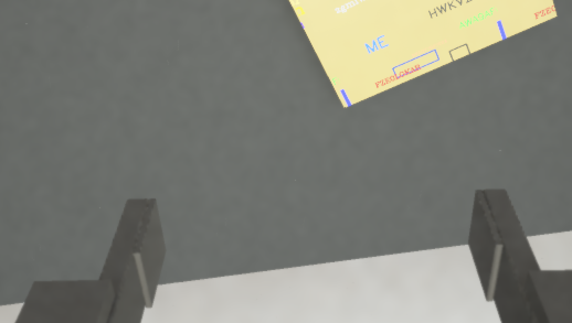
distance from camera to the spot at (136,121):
19.5 inches
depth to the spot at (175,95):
19.1 inches
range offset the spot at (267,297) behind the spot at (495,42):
15.9 inches
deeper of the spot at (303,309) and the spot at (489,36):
The spot at (303,309)
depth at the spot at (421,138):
20.1 inches
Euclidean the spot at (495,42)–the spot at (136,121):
10.5 inches
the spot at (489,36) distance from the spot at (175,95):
9.0 inches
